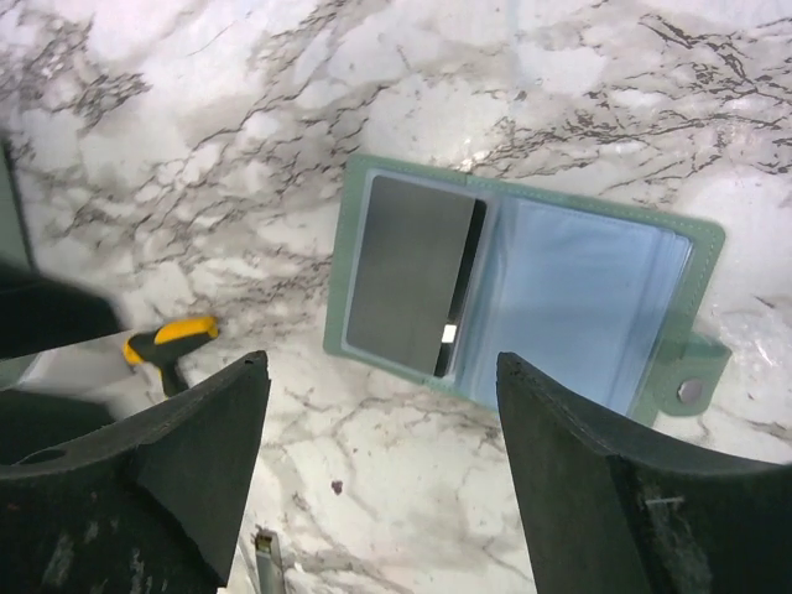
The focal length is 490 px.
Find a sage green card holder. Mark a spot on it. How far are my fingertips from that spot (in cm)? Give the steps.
Where the fingertips would meet: at (380, 364), depth ≈ 14.9 cm
Sage green card holder: at (460, 269), depth ≈ 21.5 cm
Ahead = object depth - fingertip depth = 21.5 - 14.9 = 6.6 cm
Right of the fingertips ≈ 3.3 cm
Down from the fingertips ≈ -3.3 cm
Distance = √(ahead² + right² + down²) = √(6.6² + 3.3² + (-3.3)²) = 8.1 cm
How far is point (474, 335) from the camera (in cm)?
22.1
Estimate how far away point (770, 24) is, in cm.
16.2
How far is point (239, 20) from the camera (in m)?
0.24
